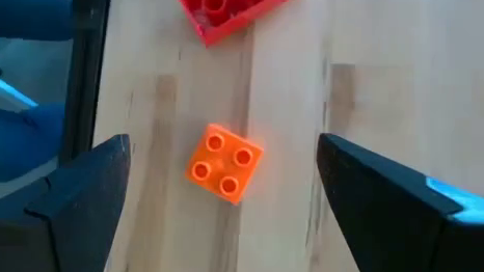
Operator: right or left: where does the small orange block seen at column 225, row 163 have to go to get to the black frame rail seen at column 90, row 58?
Robot: Left.
Operator: Is the small orange block seen at column 225, row 163 narrow enough to be grasped by fingers that can open only to 2 centimeters? True or false?
Robot: False.
Operator: To head to the black frame rail seen at column 90, row 58, should the small orange block seen at column 225, row 163 move down or up in the image?
Robot: Up.
